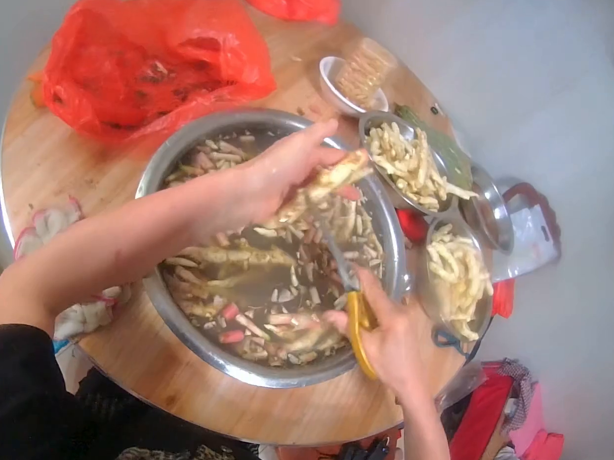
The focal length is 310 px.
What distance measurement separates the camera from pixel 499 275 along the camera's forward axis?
3.401ft

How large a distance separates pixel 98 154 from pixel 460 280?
671mm

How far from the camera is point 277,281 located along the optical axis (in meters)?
0.356

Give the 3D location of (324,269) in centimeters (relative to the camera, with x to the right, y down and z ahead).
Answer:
(2.3, 5.1, 39.3)

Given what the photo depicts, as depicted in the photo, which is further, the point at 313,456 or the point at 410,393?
the point at 313,456

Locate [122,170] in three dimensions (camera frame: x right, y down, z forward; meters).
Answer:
(-0.273, -0.096, 0.391)

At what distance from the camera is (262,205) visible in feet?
0.915

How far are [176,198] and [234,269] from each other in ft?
0.398

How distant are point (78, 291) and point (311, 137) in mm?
252

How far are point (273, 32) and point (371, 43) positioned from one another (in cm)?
27.2

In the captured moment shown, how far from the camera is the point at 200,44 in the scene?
37.3 centimetres

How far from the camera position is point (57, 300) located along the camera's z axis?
0.595 ft

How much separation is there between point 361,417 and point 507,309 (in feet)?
3.244

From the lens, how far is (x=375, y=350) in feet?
0.989

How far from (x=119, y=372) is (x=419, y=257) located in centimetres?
60.7

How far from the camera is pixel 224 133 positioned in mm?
385

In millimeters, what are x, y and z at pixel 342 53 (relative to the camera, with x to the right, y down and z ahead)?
(128, -542, 820)

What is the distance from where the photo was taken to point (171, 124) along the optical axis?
15.57 inches

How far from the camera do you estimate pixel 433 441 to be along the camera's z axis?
29.1 centimetres
